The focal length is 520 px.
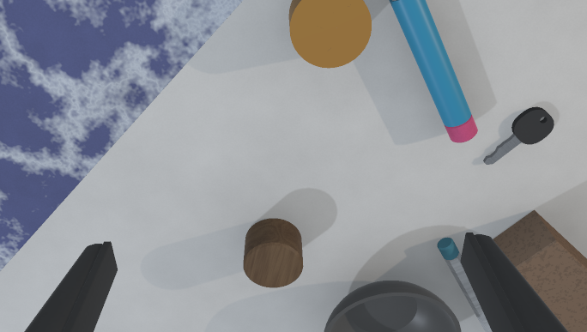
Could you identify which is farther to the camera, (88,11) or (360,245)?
(360,245)

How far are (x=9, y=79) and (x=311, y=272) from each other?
21.7cm

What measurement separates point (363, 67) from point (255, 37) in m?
0.059

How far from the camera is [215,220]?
0.326 meters

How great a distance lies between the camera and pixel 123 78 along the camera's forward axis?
0.276 metres

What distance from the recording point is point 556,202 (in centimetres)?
32.5

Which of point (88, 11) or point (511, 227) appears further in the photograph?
point (511, 227)

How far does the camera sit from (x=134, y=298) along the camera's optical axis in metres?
0.360

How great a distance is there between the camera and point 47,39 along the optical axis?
0.865 feet

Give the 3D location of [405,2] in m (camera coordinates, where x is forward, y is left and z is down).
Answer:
(0.244, -0.053, -0.077)

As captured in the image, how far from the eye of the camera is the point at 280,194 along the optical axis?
12.48 inches

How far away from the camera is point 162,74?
0.903 feet

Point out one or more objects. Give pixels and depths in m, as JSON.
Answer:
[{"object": "marker", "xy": [428, 51], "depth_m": 0.256}, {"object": "cylinder", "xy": [329, 22], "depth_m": 0.240}, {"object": "pencil", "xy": [460, 277], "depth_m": 0.343}, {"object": "box", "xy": [560, 274], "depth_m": 0.315}, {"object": "bowl", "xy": [390, 328], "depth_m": 0.375}, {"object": "key", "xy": [524, 132], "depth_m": 0.295}]

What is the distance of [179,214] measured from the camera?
0.323m

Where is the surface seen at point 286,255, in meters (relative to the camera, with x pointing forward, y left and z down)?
(0.308, 0.004, 0.053)

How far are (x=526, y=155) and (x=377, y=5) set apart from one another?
130 millimetres

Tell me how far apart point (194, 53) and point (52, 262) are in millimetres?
179
